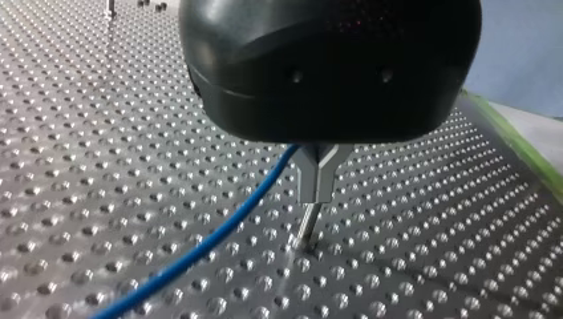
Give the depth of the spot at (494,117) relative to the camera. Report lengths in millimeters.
613 mm
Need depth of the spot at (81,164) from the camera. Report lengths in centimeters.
25.0 cm
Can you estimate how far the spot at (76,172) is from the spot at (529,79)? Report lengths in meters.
0.917 m
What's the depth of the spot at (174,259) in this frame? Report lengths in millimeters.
201 mm
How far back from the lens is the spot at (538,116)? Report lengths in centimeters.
72.3 cm
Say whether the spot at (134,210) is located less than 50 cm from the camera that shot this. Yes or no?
Yes
